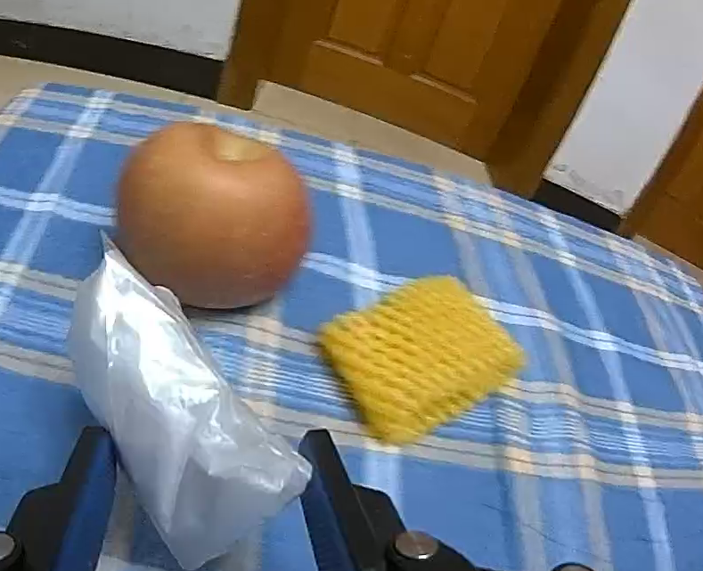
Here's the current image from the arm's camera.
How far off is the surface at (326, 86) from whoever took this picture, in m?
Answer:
around 1.662 metres
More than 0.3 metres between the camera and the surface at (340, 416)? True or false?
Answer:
false
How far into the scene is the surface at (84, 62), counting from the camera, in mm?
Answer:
around 1360 millimetres
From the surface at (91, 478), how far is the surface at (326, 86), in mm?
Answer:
around 1706 millimetres
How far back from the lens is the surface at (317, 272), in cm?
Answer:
around 24.6 centimetres
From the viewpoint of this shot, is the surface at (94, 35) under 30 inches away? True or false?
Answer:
false
